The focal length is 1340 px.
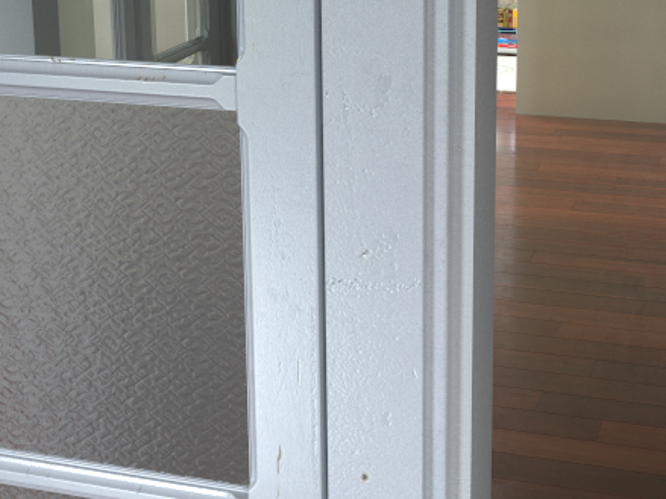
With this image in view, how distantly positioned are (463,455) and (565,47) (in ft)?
21.3

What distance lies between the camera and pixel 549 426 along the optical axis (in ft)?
13.4

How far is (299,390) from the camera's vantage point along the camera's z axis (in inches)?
51.9

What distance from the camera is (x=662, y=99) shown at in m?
7.46

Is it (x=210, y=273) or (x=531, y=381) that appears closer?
(x=210, y=273)

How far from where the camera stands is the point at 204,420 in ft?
4.54

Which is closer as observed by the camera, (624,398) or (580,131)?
(624,398)

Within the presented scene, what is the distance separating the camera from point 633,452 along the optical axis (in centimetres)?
394

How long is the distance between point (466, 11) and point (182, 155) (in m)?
0.32

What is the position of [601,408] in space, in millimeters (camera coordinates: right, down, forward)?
(824, 483, 4202)

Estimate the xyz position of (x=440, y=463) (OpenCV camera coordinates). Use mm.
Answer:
(102, 199, 1297)

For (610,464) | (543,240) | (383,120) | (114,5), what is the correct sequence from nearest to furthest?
(383,120), (114,5), (610,464), (543,240)

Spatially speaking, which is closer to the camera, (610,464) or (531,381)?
(610,464)

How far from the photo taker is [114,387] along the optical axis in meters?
1.41

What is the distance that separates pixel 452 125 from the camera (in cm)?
120

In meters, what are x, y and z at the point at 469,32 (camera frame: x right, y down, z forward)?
(0.12, -0.19, 1.17)

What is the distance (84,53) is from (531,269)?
4.19m

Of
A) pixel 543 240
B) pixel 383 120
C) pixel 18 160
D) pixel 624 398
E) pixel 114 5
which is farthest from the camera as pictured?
pixel 543 240

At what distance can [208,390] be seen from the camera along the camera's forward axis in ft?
4.50

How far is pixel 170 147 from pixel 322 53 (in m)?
0.20

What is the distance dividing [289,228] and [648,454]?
9.47 feet

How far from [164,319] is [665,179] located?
17.8ft

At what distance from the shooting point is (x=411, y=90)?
117cm
